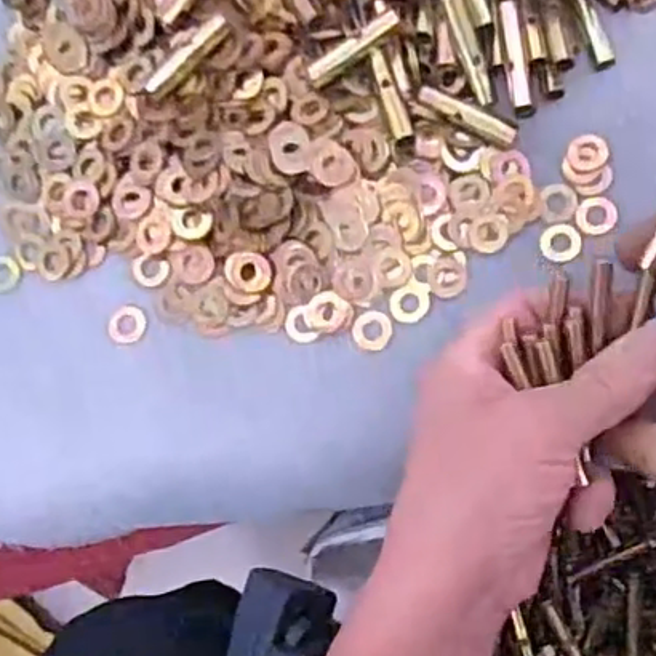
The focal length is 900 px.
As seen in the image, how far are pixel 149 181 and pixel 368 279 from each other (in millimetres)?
100

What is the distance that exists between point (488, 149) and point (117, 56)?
0.540ft

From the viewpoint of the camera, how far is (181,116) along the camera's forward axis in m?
0.40

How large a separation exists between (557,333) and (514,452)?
51 millimetres

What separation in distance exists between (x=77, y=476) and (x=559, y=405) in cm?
21.3

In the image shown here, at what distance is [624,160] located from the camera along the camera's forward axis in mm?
373

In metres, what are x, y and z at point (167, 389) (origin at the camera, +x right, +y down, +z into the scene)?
(-0.068, 0.028, 0.395)

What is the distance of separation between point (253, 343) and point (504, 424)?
13.1cm

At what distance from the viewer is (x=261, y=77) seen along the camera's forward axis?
40.1 cm

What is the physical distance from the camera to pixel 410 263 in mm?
380

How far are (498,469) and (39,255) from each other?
226 millimetres

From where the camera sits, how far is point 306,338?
38.4cm

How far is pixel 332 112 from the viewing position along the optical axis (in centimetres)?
39.0

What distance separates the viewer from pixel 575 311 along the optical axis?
1.057 feet

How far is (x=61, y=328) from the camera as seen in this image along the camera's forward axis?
40.2 centimetres

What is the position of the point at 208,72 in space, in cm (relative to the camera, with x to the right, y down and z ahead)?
(-4.8, -10.5, 40.6)

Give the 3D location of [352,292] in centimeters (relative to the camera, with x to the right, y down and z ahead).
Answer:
(1.1, -1.4, 38.0)

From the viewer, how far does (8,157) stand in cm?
42.1
